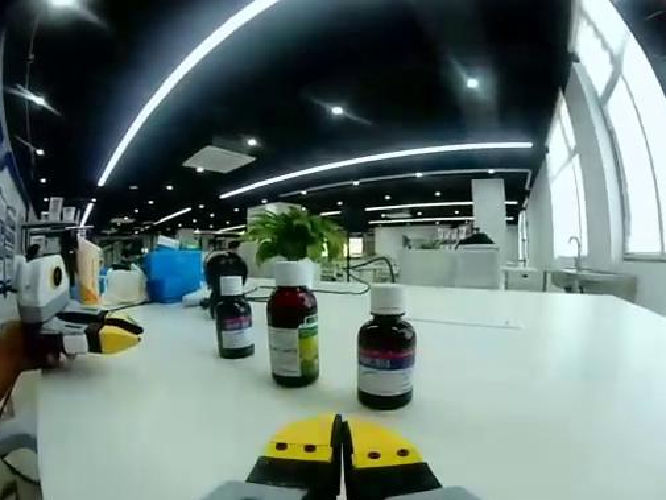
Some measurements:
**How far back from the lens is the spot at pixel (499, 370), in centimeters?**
I'd estimate 24.0cm.

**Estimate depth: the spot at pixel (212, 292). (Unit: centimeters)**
Roughly 52.7cm from the viewpoint.

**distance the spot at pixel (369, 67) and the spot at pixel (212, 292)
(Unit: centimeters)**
That's roughly 286.6cm.

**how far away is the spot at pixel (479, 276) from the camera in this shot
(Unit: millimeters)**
That's 1077mm.

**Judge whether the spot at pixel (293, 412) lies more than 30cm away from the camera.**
No

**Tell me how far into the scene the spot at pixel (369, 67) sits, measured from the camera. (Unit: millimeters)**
Depth: 2473mm.

